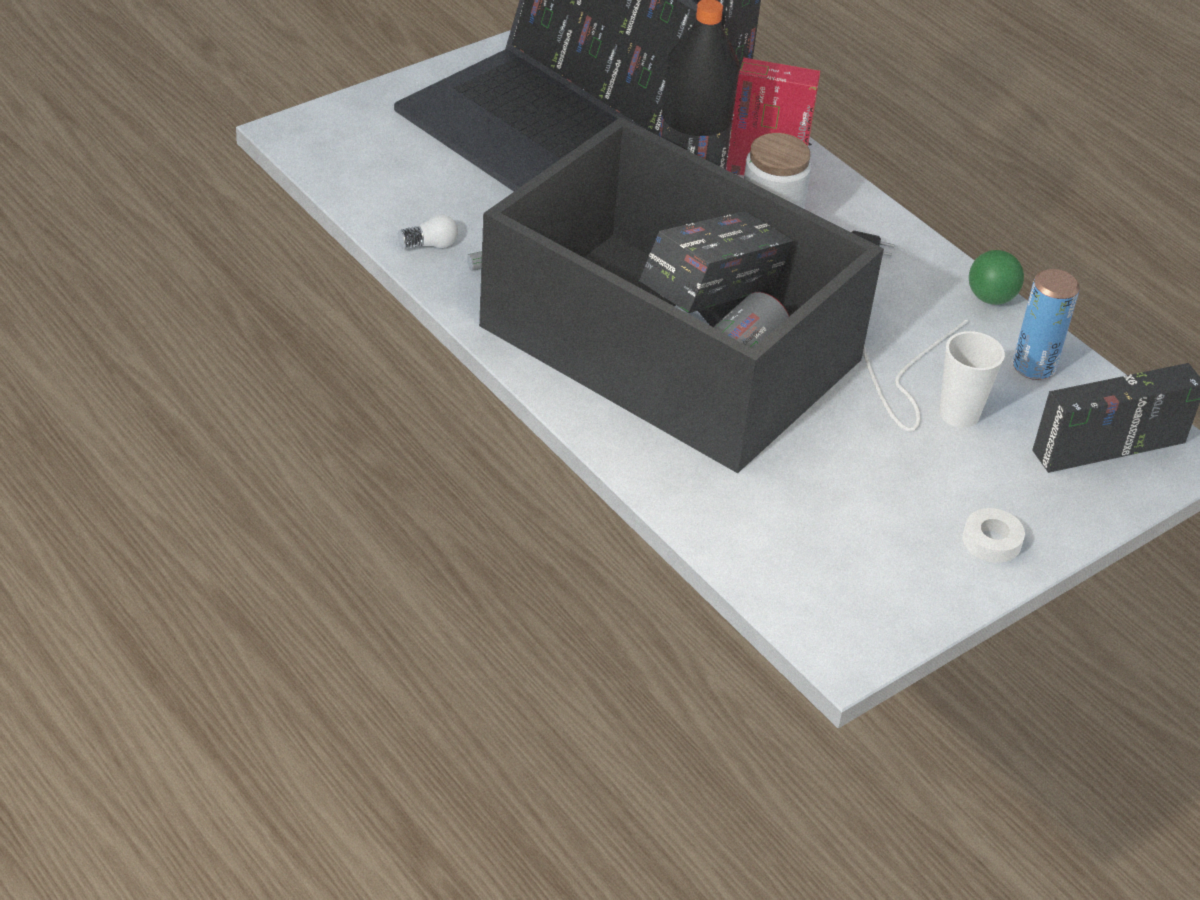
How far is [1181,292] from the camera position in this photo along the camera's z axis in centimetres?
391.0

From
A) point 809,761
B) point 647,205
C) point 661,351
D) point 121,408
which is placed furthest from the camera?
point 121,408

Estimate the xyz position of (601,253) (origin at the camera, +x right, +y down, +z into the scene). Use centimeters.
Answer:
(0.2, -24.6, 264.4)

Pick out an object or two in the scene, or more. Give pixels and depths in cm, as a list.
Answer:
- can (1045,324): 246.6 cm
- ball (996,277): 258.0 cm

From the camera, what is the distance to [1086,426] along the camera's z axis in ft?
7.800

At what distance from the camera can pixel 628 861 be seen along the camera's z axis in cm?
291.0

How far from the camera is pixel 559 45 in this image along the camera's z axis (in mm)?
2883

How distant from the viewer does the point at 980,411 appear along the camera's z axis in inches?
96.45

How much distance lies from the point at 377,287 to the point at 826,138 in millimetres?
1003

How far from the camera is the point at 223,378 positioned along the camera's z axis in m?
3.564

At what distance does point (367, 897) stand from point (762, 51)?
2218 mm

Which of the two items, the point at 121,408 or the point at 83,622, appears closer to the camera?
the point at 83,622

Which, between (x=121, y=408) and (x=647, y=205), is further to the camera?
(x=121, y=408)

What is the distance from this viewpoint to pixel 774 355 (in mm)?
2299

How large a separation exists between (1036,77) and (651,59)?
184.0 centimetres

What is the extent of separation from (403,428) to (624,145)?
105.3 centimetres

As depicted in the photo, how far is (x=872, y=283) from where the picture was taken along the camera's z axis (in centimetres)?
244.0

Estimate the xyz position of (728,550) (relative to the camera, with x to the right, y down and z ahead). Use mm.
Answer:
(139, 109, 2291)
